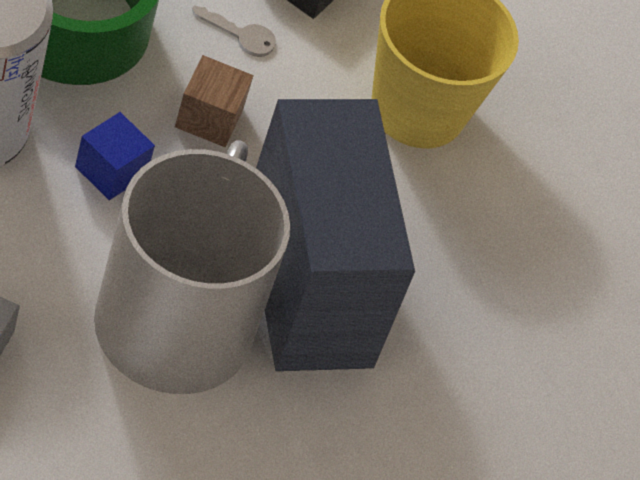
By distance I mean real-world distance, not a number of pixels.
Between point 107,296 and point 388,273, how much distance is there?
0.149 meters

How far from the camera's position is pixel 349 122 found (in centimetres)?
139.0

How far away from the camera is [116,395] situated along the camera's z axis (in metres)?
1.375

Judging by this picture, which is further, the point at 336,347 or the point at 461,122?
the point at 461,122

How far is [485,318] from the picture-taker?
1.456 meters

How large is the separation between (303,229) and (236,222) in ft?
0.187

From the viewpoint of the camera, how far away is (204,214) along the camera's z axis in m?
1.393

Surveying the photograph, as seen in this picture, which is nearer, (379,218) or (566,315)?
(379,218)

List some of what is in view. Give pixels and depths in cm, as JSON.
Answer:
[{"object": "block", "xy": [213, 101], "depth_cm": 146.3}]

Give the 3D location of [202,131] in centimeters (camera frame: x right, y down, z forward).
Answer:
(-6.7, -6.2, 148.2)

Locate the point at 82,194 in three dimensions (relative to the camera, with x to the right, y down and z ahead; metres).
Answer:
(-0.133, -0.025, 1.446)

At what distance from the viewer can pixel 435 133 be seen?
59.08 inches

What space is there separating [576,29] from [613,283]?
0.189 m

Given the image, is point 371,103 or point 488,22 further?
point 488,22

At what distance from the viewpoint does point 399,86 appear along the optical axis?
1.470 meters

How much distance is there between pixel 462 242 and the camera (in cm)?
148.3

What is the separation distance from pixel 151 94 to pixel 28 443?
0.813 feet

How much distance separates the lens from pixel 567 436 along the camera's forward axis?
1.421 m
